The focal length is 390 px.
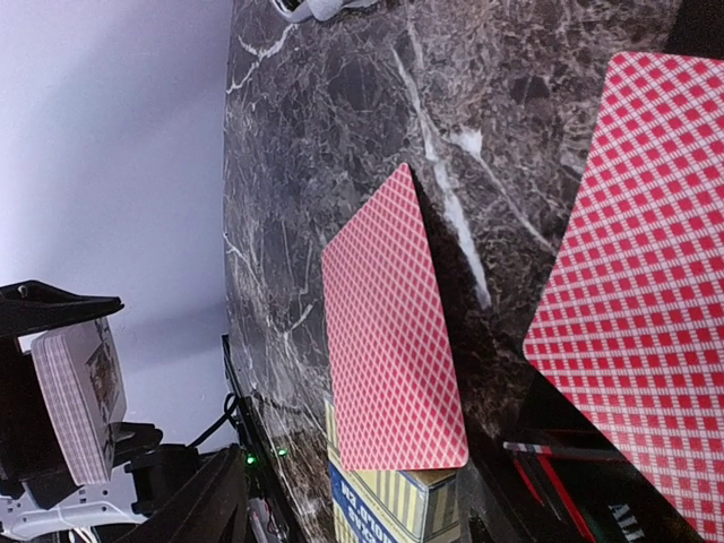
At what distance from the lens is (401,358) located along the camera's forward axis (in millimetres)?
106

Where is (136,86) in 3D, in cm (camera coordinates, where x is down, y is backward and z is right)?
(-20.4, -34.7, -23.7)

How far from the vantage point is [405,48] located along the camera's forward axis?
0.106 metres

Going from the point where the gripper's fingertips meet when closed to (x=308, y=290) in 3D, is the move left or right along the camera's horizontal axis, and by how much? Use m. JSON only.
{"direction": "left", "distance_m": 0.023}

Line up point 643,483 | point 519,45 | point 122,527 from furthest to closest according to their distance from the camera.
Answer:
1. point 122,527
2. point 519,45
3. point 643,483

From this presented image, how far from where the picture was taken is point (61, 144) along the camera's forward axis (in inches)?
13.09

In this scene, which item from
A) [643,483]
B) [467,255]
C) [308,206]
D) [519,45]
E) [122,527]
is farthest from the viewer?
[122,527]

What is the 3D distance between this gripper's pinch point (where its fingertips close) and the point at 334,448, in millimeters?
52

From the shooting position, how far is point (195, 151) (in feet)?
1.349

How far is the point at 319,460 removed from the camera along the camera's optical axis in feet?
0.752

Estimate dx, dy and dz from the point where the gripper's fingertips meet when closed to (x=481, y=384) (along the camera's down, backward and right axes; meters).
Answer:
(-0.022, -0.004, 0.034)

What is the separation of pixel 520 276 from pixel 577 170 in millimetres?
28

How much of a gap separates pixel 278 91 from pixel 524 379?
0.204 metres

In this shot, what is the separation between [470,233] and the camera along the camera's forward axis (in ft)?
0.312

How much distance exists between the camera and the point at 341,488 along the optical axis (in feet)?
0.476

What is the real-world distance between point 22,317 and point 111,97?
1.062ft

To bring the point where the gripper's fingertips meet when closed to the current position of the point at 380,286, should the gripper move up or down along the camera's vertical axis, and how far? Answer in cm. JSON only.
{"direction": "up", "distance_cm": 4.7}

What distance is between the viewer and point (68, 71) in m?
0.302

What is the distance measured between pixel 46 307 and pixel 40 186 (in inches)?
12.82

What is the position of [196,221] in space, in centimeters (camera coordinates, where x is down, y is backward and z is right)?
(-6.3, -45.0, -19.2)

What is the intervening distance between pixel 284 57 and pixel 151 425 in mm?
214

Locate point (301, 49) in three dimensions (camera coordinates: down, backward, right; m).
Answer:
(-0.114, -0.175, -0.026)

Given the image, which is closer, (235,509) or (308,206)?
(235,509)

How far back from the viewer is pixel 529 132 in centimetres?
7.4

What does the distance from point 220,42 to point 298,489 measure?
462 mm

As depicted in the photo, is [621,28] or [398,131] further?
[398,131]

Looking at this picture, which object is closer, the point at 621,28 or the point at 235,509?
the point at 621,28
